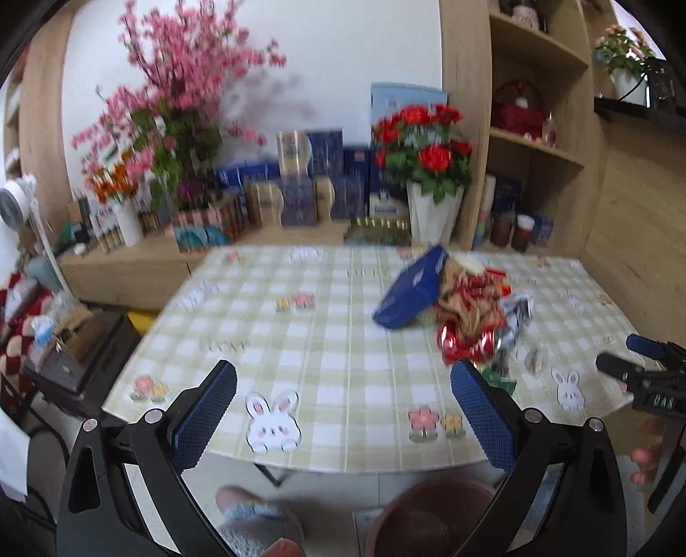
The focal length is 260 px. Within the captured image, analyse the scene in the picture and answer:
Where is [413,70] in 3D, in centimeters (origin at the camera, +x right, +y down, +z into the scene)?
(26.7, -80.0, 71.3)

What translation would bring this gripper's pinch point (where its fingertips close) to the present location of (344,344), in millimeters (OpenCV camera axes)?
(6, 62, 290)

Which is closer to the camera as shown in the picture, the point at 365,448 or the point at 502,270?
the point at 365,448

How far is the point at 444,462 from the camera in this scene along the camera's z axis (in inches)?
9.81

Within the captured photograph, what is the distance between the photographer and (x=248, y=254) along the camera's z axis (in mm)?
679

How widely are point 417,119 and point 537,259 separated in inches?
21.89

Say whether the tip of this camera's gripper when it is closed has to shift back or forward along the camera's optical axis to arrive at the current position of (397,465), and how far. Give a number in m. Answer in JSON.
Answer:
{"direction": "forward", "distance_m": 0.123}

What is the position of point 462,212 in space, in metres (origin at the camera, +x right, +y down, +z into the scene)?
(0.370, -0.221, 0.722)

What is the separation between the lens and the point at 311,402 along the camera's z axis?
13.07 inches

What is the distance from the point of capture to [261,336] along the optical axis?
43.6 cm

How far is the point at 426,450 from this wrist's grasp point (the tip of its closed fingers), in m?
0.242

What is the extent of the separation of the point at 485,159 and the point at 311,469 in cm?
75.7

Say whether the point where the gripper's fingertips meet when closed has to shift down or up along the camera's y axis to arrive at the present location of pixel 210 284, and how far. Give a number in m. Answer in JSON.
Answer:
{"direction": "up", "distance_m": 0.035}

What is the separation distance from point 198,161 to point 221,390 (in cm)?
114.1

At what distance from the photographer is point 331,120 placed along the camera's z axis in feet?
2.810

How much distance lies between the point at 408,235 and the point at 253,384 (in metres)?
0.662

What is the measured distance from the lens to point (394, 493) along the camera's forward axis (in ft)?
1.865

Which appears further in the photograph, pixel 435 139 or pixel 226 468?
pixel 226 468

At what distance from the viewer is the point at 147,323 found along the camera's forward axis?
972mm

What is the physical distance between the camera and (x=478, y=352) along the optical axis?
330 mm

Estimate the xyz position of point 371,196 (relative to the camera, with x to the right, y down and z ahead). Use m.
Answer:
(0.110, -0.324, 0.922)

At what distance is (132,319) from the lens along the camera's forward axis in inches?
38.21

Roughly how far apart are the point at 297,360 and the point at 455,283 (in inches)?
10.85

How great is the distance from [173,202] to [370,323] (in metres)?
0.903

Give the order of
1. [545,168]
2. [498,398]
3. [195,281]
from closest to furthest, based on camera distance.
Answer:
1. [498,398]
2. [195,281]
3. [545,168]

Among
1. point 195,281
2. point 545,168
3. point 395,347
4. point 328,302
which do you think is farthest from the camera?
point 545,168

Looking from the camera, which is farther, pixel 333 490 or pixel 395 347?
pixel 333 490
